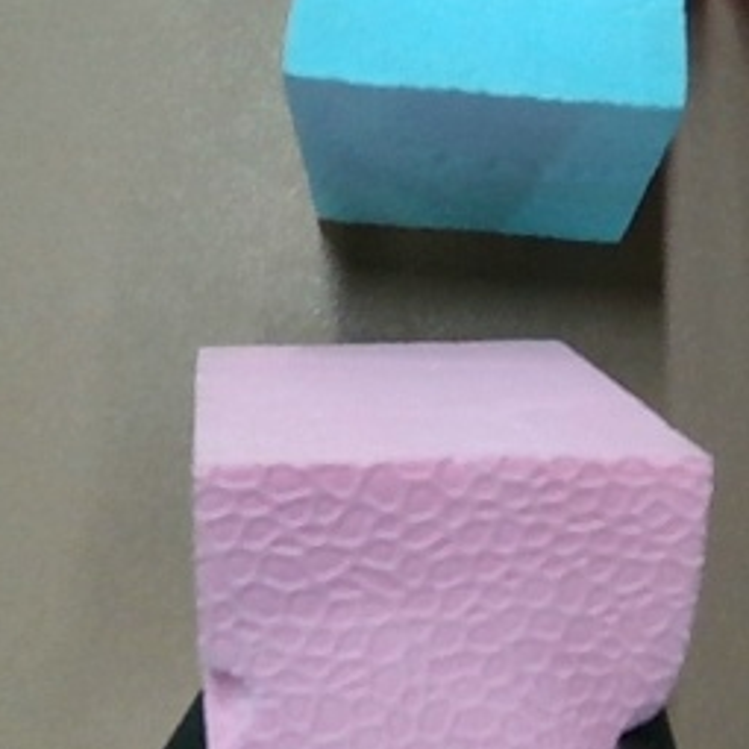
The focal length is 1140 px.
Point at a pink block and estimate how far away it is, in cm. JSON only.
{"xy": [453, 536], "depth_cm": 12.8}
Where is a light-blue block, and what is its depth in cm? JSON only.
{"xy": [486, 24], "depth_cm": 16.5}
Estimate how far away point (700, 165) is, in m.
0.23
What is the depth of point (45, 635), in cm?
19.7
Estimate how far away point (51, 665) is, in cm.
19.6
